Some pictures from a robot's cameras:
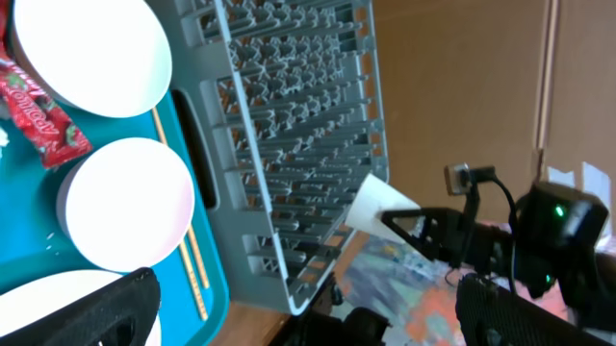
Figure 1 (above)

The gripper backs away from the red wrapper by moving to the right.
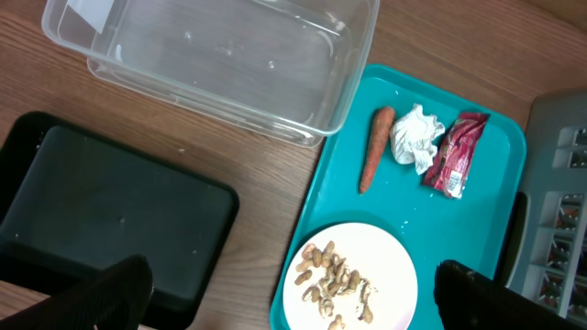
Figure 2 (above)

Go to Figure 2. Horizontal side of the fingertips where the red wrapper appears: right
